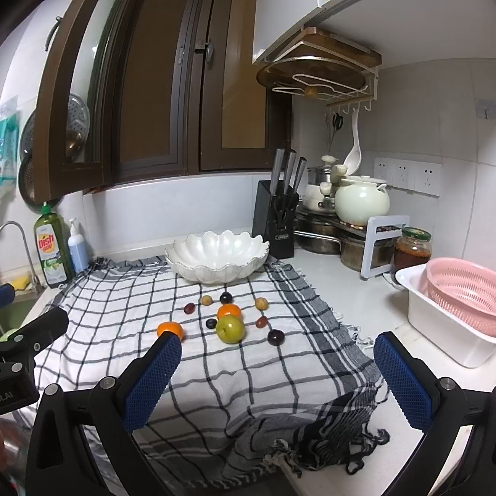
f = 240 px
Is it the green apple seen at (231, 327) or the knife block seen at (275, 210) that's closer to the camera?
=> The green apple
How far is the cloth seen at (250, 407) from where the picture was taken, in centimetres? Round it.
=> 26 cm
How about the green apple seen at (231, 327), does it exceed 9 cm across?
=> No
